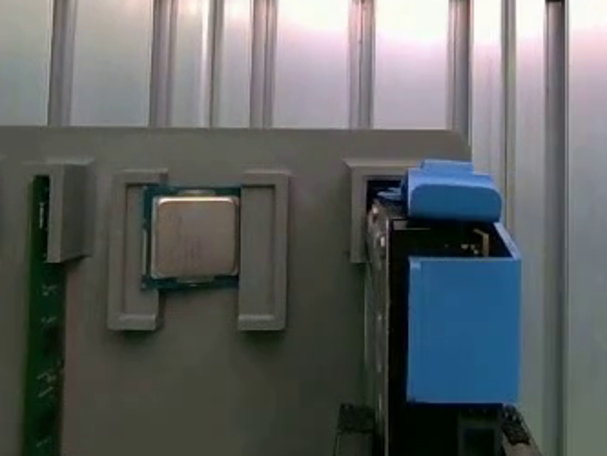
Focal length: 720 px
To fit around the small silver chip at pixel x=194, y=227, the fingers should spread 3.0 centimeters.
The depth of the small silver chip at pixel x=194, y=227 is 26.7 centimeters.
